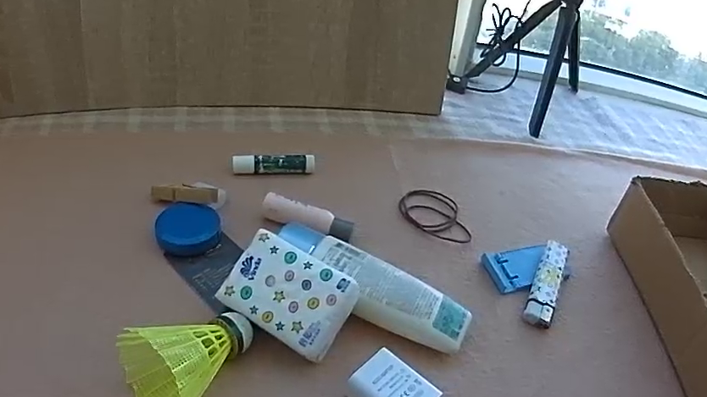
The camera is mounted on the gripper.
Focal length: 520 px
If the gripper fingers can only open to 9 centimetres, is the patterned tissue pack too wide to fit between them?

no

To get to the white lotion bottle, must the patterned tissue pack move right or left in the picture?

right

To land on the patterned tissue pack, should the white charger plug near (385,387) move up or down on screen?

up

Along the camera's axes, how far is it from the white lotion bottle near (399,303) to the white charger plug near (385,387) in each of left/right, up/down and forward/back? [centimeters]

1.6 centimetres to the left; 4.6 centimetres down; 4.0 centimetres back

